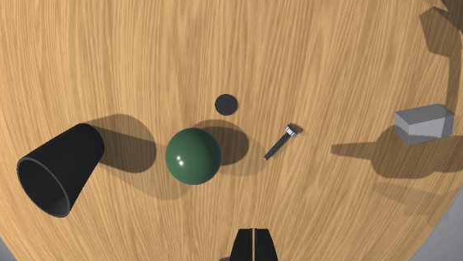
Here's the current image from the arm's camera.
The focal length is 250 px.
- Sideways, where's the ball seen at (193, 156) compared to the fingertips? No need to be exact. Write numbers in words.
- left: fifty-two millimetres
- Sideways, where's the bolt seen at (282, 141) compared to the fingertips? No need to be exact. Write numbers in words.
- right: twenty-nine millimetres
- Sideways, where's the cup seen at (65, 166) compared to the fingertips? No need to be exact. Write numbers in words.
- left: one hundred eighty-one millimetres
